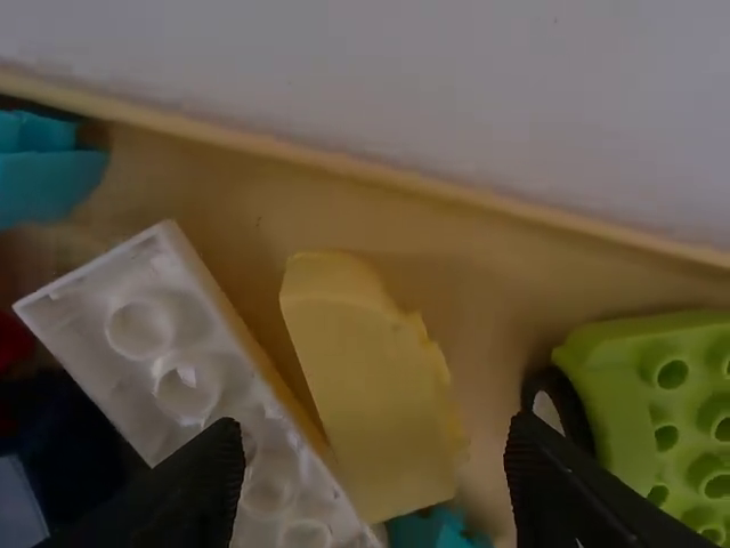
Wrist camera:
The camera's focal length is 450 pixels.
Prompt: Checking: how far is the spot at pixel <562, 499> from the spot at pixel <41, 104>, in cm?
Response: 11.3 cm

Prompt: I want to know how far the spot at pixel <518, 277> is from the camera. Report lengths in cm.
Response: 11.0 cm

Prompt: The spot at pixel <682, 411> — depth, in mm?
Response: 103 mm

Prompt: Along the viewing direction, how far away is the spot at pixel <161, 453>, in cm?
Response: 9.6 cm

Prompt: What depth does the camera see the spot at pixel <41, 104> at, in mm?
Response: 80 mm

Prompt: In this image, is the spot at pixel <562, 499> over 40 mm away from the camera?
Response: yes

